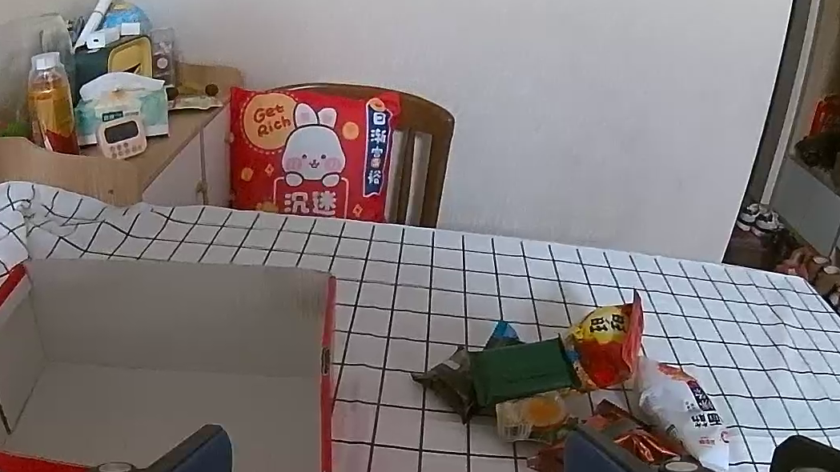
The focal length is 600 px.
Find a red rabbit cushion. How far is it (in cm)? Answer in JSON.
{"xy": [305, 152], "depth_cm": 119.1}
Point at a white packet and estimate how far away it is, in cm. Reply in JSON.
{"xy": [674, 401], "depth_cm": 47.5}
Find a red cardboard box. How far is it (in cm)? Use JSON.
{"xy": [95, 362], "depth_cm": 49.5}
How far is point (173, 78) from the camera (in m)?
1.160
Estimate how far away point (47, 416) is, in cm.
43.9
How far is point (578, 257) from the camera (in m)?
0.752
